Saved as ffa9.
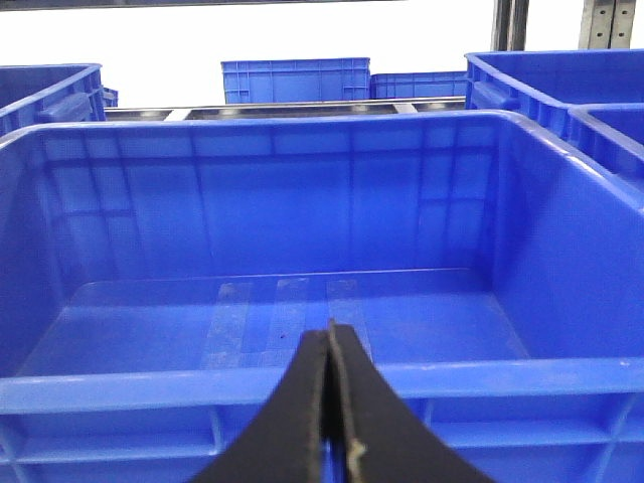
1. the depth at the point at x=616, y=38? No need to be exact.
Roughly 41 in
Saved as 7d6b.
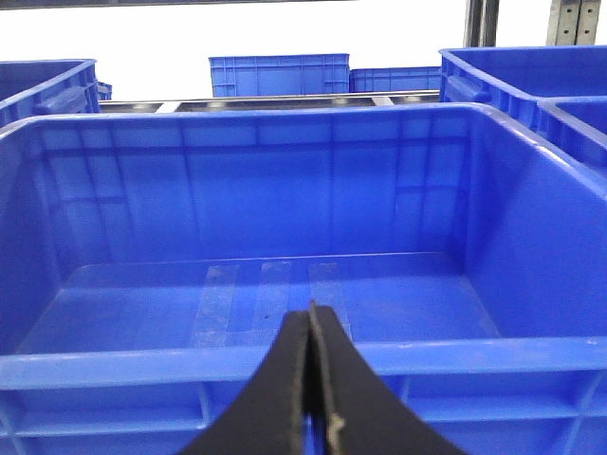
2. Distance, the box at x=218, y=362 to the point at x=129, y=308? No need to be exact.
Roughly 11 in
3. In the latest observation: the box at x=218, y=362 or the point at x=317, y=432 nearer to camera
The point at x=317, y=432
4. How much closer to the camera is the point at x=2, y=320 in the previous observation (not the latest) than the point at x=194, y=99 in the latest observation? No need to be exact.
24 in
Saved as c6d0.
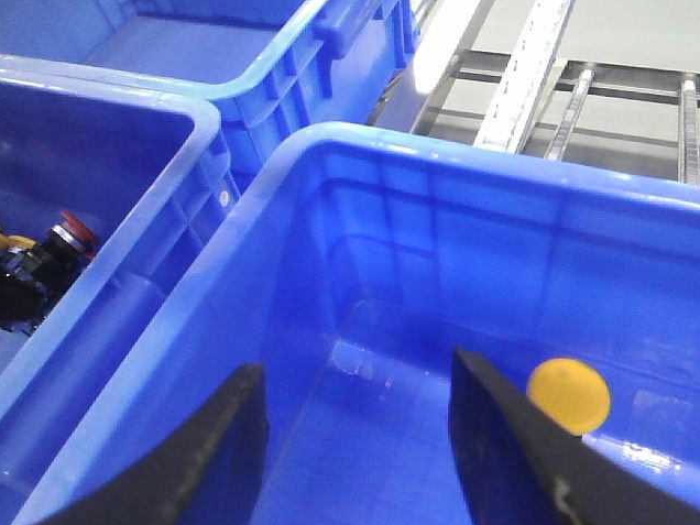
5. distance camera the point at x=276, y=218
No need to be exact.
Roughly 11 in
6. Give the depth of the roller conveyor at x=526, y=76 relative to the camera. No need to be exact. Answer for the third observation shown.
Roughly 19 in
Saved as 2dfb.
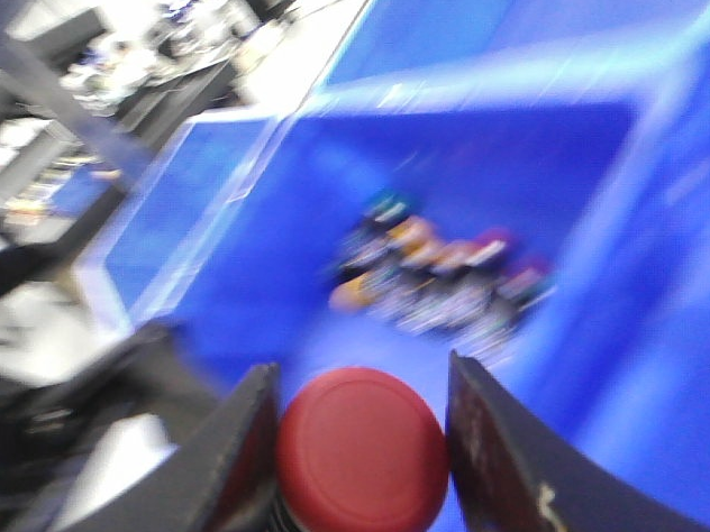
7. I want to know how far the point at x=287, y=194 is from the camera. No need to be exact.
Roughly 22 in
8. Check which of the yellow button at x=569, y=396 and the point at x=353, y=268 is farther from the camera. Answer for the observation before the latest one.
The point at x=353, y=268
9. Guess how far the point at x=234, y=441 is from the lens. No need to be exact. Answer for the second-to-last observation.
Roughly 4 in
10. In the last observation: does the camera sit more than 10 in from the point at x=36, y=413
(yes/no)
No
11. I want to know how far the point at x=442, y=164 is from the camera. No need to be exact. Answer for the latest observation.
Roughly 19 in
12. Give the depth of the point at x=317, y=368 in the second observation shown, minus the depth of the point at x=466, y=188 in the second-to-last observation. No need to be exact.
-7 in
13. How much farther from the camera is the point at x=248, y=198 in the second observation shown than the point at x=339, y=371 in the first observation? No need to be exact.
14 in
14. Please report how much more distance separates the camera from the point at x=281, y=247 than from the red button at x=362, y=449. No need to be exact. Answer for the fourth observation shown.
Roughly 18 in
